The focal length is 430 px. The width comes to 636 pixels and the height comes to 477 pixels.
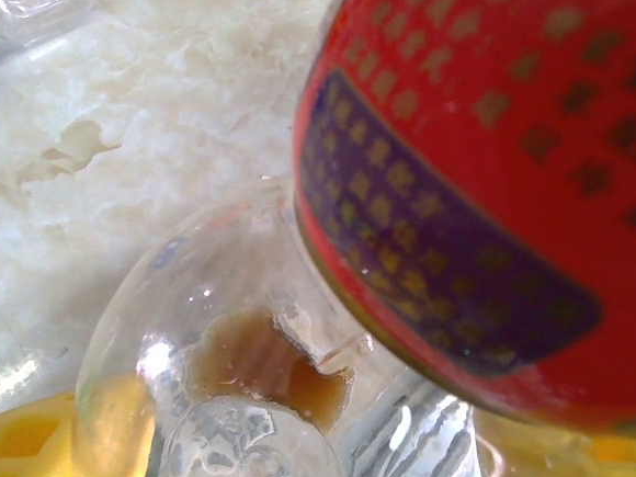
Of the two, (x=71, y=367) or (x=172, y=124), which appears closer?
(x=71, y=367)

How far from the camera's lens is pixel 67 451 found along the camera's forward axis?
0.202 feet

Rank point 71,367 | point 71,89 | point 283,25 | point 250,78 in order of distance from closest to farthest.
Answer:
point 71,367
point 71,89
point 250,78
point 283,25

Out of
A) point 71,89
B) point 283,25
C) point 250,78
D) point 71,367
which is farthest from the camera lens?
point 283,25

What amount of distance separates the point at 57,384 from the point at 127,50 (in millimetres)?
222

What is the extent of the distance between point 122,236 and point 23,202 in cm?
5.8

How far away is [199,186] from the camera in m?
0.305

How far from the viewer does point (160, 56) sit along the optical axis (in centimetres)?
30.7

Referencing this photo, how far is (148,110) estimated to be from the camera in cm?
29.6

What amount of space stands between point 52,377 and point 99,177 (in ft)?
0.410

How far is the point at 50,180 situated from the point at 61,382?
0.122 metres

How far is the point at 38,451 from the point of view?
0.201 feet

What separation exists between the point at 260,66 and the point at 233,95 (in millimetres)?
37

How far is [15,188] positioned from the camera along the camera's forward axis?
9.91 inches

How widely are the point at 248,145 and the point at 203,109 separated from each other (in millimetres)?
41

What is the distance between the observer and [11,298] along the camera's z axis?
0.792 ft

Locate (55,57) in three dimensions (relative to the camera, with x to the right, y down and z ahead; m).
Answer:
(-0.169, -0.116, 0.274)

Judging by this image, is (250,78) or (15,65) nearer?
(15,65)

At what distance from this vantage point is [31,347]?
242 millimetres

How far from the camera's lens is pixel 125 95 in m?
0.291

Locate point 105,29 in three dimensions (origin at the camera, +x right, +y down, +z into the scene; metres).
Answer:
(-0.144, -0.143, 0.291)

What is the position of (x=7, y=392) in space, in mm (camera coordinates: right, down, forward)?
(-173, 86, 233)

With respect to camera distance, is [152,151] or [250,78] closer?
[152,151]
